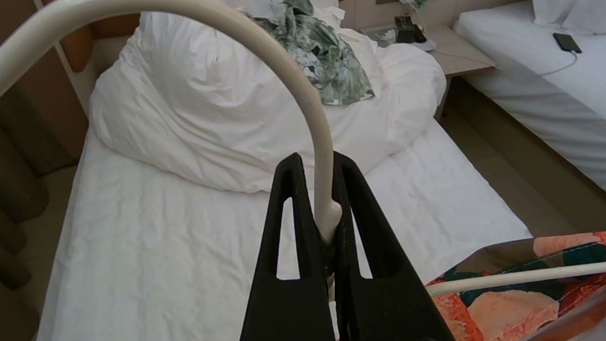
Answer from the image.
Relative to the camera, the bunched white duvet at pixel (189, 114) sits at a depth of 101.8 centimetres.
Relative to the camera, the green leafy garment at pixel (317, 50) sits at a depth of 98.3 centimetres.
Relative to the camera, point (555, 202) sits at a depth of 175.4 centimetres.
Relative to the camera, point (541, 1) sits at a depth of 172.7 centimetres.
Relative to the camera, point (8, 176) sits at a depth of 150.8 centimetres.
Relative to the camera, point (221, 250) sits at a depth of 93.1 centimetres.
